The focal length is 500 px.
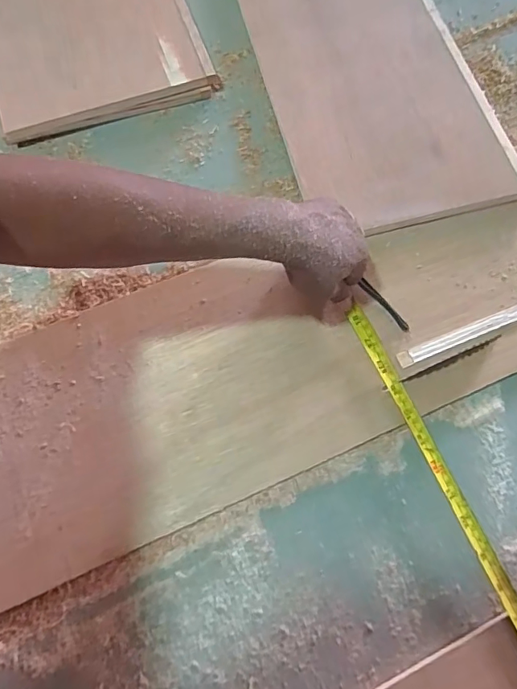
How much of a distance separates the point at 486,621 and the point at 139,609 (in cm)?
29.7

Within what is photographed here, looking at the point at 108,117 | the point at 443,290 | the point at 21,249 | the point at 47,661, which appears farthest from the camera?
the point at 108,117

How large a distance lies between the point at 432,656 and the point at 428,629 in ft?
0.06

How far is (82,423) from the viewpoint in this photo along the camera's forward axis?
49.9 centimetres

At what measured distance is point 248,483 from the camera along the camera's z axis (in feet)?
1.59

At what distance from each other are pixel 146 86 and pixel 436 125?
35.3 centimetres

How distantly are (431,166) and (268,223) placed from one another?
28.8 cm

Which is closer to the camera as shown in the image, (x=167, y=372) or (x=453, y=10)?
(x=167, y=372)

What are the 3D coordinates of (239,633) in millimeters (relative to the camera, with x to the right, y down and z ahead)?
(-15, 239, 468)

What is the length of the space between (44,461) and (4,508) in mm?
49

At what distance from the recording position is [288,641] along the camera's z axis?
0.47m

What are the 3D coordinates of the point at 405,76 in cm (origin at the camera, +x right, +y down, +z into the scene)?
(18.5, -33.6, 57.7)

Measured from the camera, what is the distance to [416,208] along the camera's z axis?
538 mm

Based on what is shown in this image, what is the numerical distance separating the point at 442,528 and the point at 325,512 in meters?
0.11

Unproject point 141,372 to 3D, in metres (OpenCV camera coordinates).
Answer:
(-0.115, 0.024, 0.509)

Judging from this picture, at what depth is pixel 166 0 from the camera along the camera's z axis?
0.60 metres

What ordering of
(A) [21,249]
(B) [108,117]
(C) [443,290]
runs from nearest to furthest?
(A) [21,249], (C) [443,290], (B) [108,117]

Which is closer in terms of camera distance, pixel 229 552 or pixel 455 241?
pixel 229 552

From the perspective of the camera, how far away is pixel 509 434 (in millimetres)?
505

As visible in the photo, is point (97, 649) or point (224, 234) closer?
point (224, 234)

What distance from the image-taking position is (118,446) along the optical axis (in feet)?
1.62

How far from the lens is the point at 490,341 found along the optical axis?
514 millimetres

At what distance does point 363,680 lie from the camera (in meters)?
0.46
